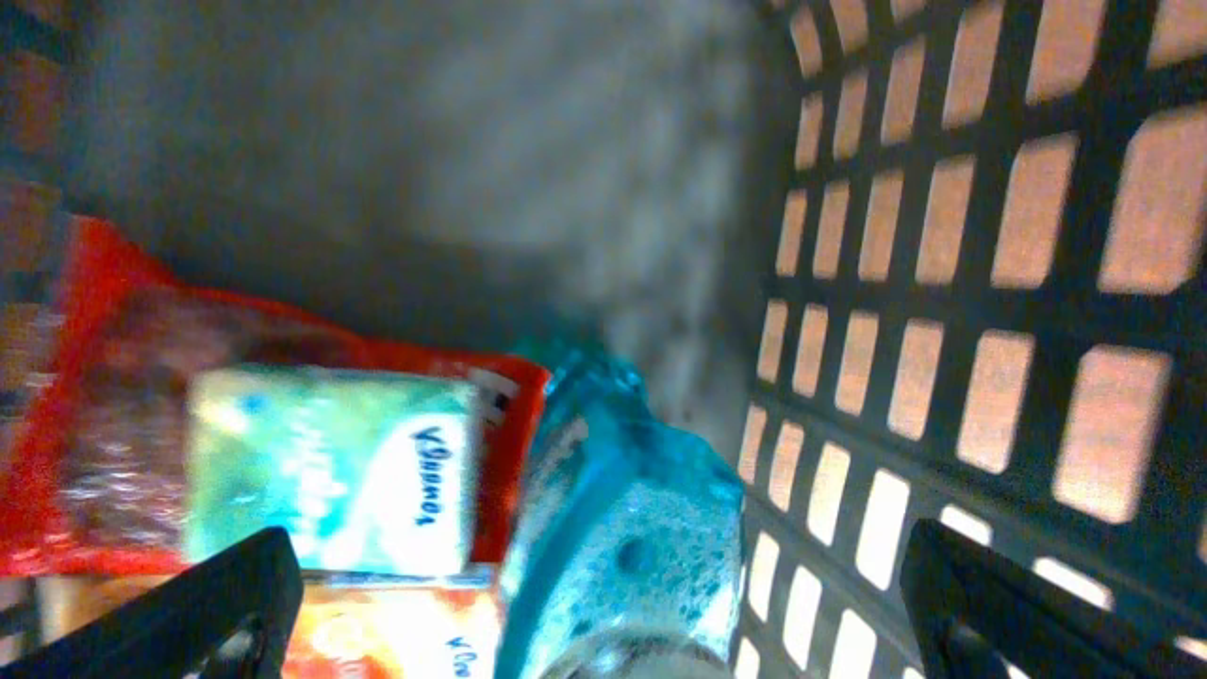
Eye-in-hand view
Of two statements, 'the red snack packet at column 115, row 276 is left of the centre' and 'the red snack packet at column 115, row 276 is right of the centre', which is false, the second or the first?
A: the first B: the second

B

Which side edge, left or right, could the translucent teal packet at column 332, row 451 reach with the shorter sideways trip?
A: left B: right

A

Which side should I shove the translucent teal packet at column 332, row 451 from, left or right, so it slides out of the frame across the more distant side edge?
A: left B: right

A

